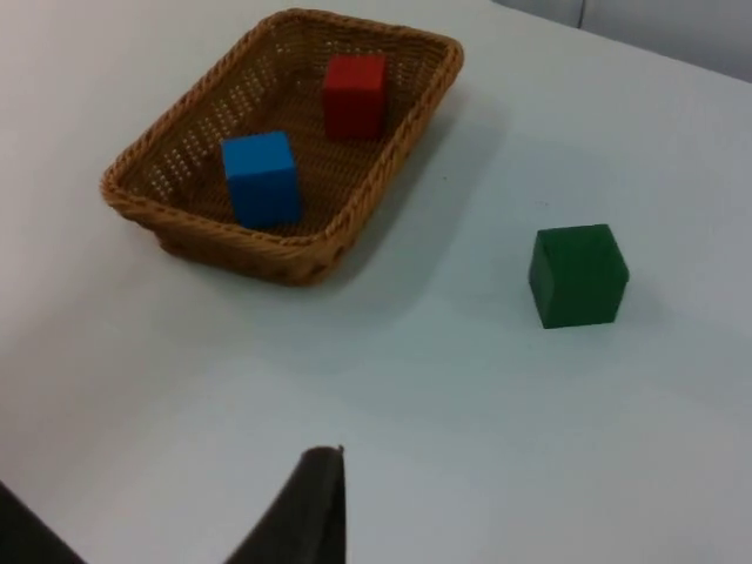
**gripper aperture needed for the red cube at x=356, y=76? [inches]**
~2.1 inches

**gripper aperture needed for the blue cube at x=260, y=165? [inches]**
~2.0 inches

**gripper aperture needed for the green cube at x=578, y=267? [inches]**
~2.8 inches

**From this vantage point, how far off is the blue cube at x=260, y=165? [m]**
~0.528 meters

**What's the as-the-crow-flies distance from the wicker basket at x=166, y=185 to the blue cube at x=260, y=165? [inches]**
~3.5 inches

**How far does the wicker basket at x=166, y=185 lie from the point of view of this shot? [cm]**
~56.8 centimeters

